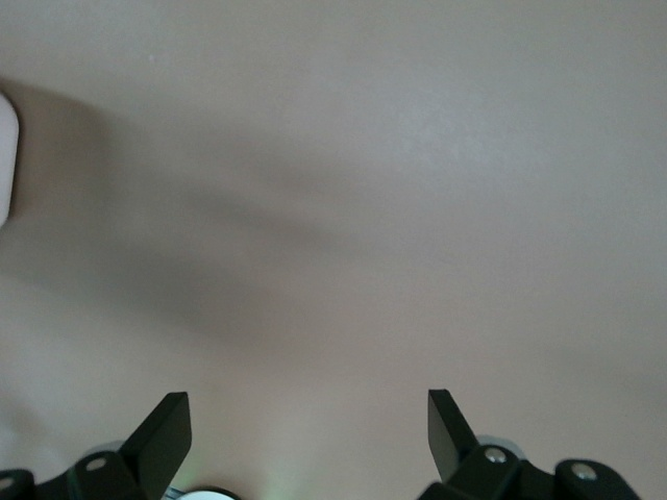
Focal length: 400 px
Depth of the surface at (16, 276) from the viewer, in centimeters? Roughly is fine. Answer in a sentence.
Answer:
Looking through the camera, the surface at (16, 276) is about 57 cm away.
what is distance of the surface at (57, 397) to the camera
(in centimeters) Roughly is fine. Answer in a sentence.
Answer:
The z-distance from the camera to the surface at (57, 397) is 62 cm.
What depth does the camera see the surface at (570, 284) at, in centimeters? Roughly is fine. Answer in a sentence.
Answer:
The surface at (570, 284) sits 52 cm from the camera.
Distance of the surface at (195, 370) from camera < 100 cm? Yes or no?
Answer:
yes
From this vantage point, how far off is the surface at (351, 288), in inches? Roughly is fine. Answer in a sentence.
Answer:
The distance between the lens and the surface at (351, 288) is 21 in.
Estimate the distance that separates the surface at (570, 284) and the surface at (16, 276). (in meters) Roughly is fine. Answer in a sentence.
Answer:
The surface at (570, 284) and the surface at (16, 276) sit about 0.76 m from each other.
